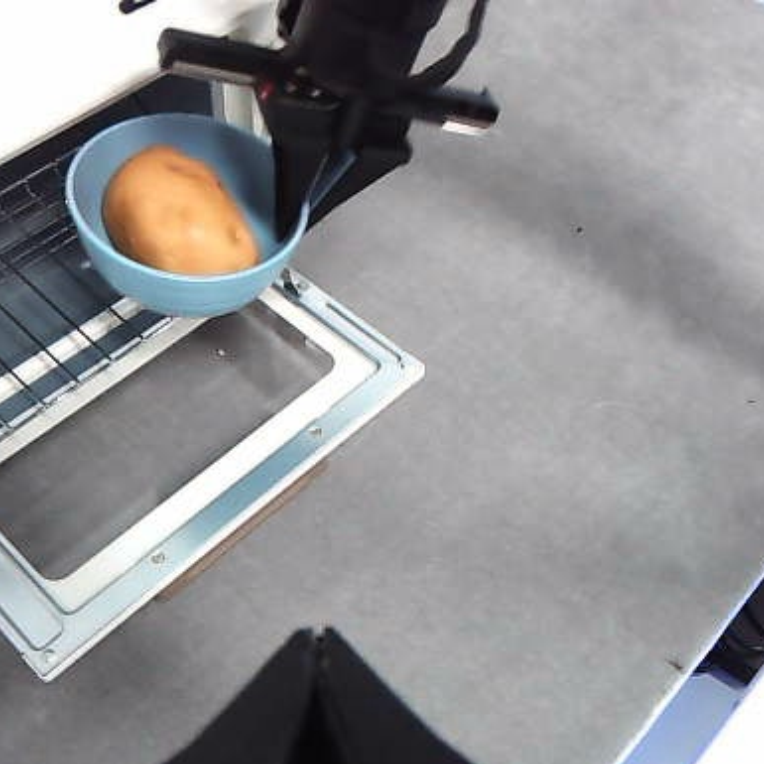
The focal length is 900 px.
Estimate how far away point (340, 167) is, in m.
0.463
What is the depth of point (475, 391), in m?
0.615
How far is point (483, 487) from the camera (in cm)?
57.6
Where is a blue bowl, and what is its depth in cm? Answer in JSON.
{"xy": [185, 294], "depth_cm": 47.8}
